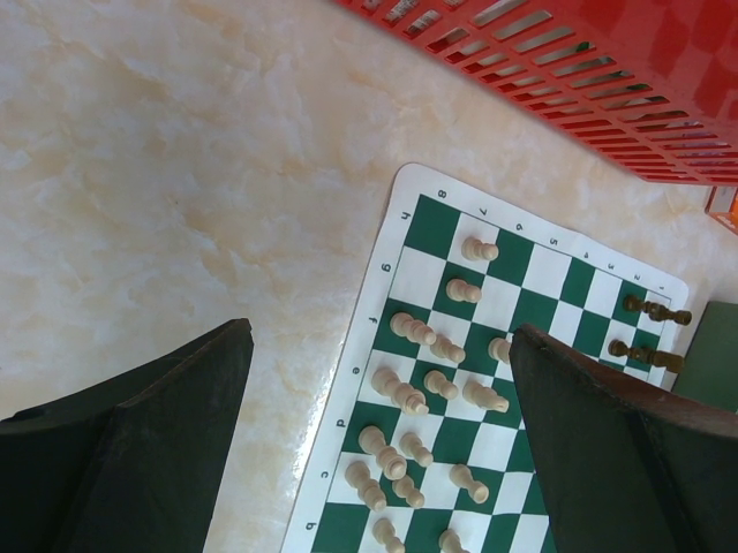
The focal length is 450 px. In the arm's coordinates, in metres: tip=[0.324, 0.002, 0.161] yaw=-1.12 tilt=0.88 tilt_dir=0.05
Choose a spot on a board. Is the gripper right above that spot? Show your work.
Board: at (557, 281)
Spot straight below the gripper: (281, 292)
Gap right in the image ≈ 0.227 m
Gap up in the image ≈ -0.002 m
Image right, in the arm's axes = (cos(yaw), sin(yaw)) = (cos(-1.12), sin(-1.12)) = (0.436, -0.900)
Image up, in the arm's axes = (-sin(yaw), cos(yaw)) = (0.900, 0.436)
Move = gap right * image right + gap up * image up = 0.227 * (0.436, -0.900) + (-0.002) * (0.900, 0.436) = (0.097, -0.205) m
New position = tip + move = (0.324, 0.002) + (0.097, -0.205) = (0.421, -0.203) m
Distance to move = sqrt(0.097^2 + (-0.205)^2) = 0.227 m
Lined up (within 0.02 m)? 0.227 >= 0.02, so no
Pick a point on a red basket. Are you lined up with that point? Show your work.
Red basket: at (634, 77)
Spot straight below the gripper: (281, 292)
Gap right in the image ≈ 0.159 m
Gap up in the image ≈ 0.115 m
Image right, in the arm's axes = (cos(yaw), sin(yaw)) = (cos(-1.12), sin(-1.12)) = (0.436, -0.900)
Image up, in the arm's axes = (-sin(yaw), cos(yaw)) = (0.900, 0.436)
Move = gap right * image right + gap up * image up = 0.159 * (0.436, -0.900) + 0.115 * (0.900, 0.436) = (0.173, -0.093) m
New position = tip + move = (0.324, 0.002) + (0.173, -0.093) = (0.497, -0.091) m
Distance to move = sqrt(0.173^2 + (-0.093)^2) = 0.196 m
Lined up (within 0.02 m)? 0.196 >= 0.02, so no
